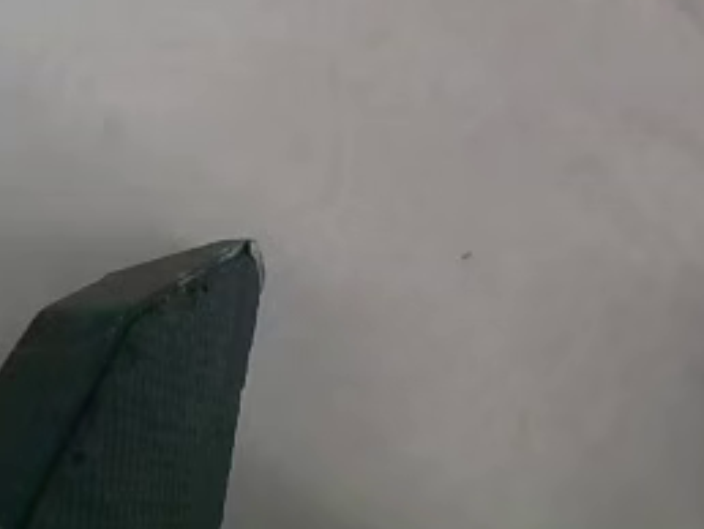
<question>In this picture, how far from the camera is the spot at pixel <301, 342>, in cm? Answer in JSON.</question>
<answer>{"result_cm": 11.2}</answer>
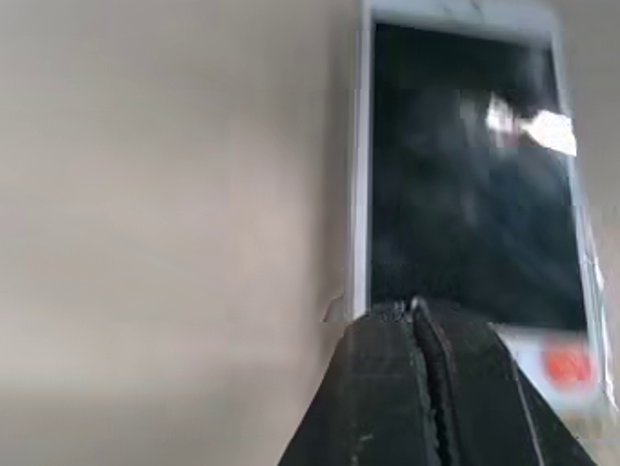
<question>In this picture, how far from the camera is the spot at pixel <264, 131>, in cm? Answer in JSON.</question>
<answer>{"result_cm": 17.7}</answer>
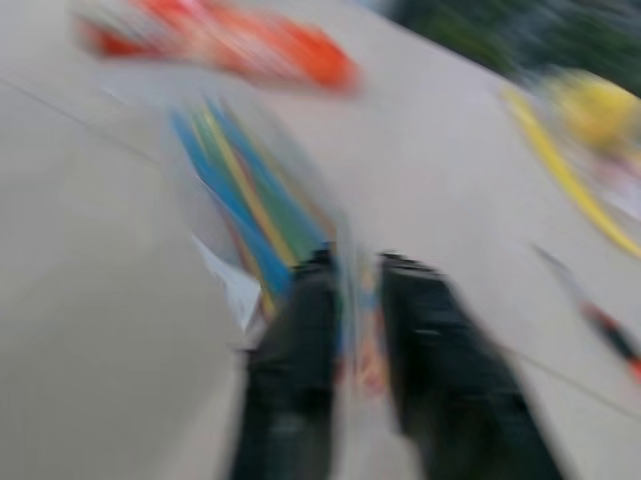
<question>In this picture, how far from the camera is the spot at pixel <533, 104>, in cm? Answer in JSON.</question>
<answer>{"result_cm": 41.8}</answer>
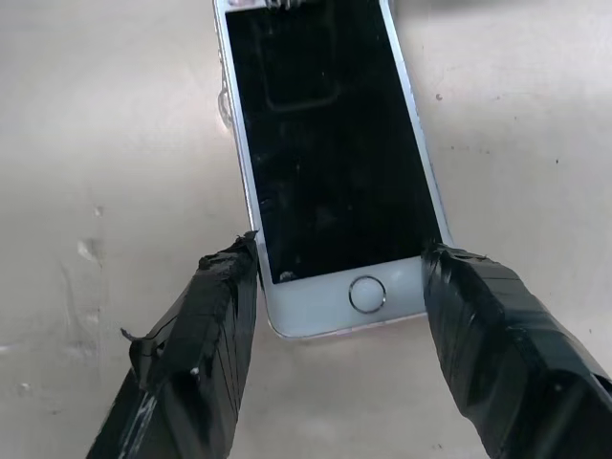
<question>In this picture, how far from the camera is the spot at pixel <16, 237>, in cm? Answer in JSON.</question>
<answer>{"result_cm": 11.9}</answer>
